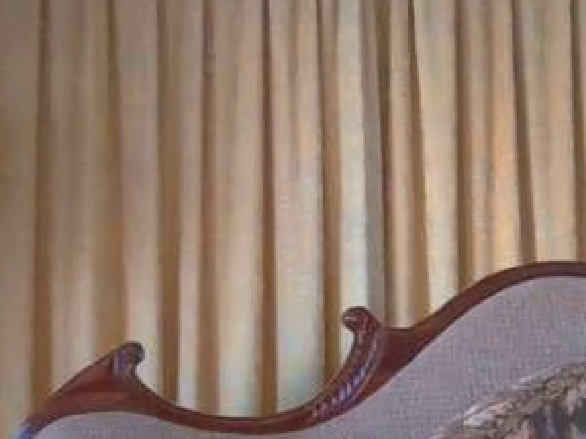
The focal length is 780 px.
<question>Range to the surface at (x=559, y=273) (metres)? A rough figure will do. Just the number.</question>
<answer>1.98</answer>
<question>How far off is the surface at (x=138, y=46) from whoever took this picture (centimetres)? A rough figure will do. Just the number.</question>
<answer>242</answer>
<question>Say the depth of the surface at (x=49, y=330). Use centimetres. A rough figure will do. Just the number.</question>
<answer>229</answer>
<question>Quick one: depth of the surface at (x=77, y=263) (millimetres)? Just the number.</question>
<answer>2317</answer>
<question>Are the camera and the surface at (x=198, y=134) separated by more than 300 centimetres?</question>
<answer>no</answer>
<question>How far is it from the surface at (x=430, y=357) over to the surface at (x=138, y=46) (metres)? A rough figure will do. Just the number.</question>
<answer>1.30</answer>
